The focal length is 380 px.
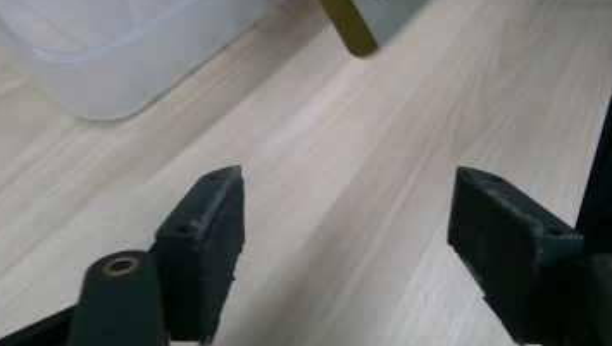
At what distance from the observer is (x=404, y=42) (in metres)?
0.234

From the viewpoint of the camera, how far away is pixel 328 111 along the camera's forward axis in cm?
19.9

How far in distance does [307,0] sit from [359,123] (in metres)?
0.097

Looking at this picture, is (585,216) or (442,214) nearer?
(442,214)

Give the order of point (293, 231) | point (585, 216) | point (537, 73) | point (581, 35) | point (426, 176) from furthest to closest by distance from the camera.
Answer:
point (585, 216) > point (581, 35) > point (537, 73) > point (426, 176) > point (293, 231)

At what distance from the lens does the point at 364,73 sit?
0.710 ft

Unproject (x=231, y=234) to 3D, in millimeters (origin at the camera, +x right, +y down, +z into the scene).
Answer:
(-17, 15, 89)

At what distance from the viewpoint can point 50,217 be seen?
0.154 m

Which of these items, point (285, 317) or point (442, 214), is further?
point (442, 214)

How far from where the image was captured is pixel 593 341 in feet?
0.195

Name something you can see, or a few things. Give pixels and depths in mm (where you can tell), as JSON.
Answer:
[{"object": "pouch", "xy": [362, 11]}, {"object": "container", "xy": [123, 59], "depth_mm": 143}]

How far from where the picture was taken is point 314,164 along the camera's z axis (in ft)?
0.600

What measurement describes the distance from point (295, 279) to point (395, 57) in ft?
0.482

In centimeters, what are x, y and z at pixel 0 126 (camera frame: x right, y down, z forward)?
(-13.6, -2.1, 16.9)

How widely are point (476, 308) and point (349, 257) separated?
59mm

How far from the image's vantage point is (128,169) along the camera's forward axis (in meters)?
0.168

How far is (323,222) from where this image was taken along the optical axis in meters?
0.169

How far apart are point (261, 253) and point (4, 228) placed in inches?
3.98
